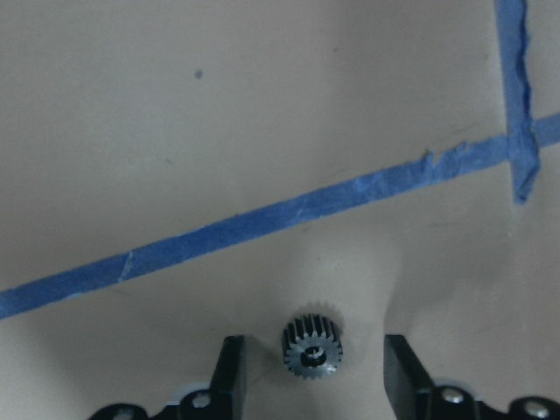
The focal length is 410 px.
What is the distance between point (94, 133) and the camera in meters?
0.124

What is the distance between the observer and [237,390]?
122mm

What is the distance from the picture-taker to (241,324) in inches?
5.98

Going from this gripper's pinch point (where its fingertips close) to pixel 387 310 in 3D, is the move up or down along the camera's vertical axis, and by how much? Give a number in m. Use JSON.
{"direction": "up", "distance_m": 0.020}

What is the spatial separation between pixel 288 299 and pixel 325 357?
0.025m

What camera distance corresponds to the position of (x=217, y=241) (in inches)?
5.49

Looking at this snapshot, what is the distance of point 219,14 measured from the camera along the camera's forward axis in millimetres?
115

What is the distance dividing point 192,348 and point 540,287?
0.135 meters

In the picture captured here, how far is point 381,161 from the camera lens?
0.133 meters

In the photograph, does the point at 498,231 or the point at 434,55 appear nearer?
the point at 434,55

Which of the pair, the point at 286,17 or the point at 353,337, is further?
the point at 353,337

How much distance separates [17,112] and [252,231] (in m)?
0.080

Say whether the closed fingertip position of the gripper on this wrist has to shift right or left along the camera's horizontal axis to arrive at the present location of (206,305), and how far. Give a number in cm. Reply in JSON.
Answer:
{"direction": "left", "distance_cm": 4.0}

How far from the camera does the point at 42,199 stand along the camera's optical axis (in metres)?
0.130

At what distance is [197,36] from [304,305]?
9.8cm

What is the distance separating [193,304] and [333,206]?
0.062 m

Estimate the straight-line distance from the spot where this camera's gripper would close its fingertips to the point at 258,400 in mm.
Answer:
29

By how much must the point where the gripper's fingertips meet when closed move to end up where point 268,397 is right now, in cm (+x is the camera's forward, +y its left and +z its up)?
(0.4, 1.8, -1.8)

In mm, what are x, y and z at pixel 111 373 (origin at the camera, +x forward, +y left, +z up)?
(156, 66, -62)

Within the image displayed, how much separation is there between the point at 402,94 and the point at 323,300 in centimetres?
7.7

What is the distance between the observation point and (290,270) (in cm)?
14.5

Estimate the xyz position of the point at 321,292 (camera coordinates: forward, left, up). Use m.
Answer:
(0.149, -0.014, -0.030)

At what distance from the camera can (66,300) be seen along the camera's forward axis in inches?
5.66

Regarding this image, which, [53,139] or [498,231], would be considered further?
[498,231]

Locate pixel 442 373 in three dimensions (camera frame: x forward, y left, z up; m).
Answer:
(0.166, -0.066, -0.066)
